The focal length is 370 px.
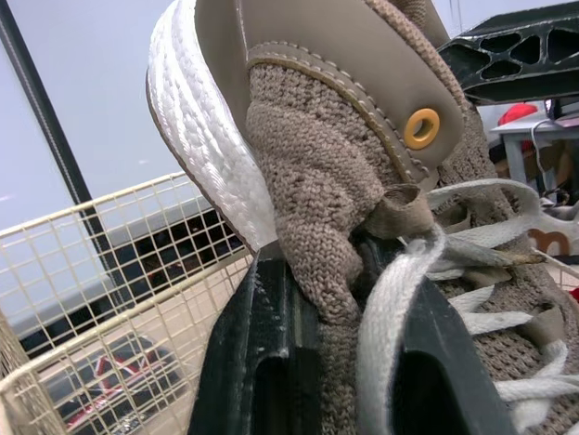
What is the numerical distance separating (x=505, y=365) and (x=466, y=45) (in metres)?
0.094

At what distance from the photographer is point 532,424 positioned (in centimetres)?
7.8

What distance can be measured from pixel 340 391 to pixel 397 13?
0.244ft

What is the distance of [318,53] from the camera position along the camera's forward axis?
73 millimetres

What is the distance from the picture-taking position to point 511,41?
106mm

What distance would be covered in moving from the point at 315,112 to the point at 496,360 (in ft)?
0.235

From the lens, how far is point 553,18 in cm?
10.3

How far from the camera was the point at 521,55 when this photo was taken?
0.343 feet

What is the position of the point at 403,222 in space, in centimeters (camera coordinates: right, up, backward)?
(2.2, -0.1, -7.0)

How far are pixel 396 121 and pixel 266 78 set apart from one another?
2.9 cm

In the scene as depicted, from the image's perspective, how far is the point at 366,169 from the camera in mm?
72

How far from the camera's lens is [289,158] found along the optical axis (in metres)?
0.072

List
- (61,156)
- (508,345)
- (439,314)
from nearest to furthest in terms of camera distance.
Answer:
1. (439,314)
2. (508,345)
3. (61,156)

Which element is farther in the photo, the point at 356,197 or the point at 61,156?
the point at 61,156

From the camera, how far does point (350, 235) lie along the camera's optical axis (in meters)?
0.076

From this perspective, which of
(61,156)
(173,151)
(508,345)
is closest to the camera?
(508,345)

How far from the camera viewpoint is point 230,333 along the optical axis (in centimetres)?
6.2

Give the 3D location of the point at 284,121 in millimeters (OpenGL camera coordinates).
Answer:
(-1, 20, -74)

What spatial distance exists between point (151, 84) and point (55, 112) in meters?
0.654

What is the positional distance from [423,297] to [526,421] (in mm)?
42

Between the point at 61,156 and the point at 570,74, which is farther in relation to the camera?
the point at 61,156

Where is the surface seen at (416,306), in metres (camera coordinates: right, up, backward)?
(0.022, -0.016, -0.064)

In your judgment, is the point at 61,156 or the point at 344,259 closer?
the point at 344,259
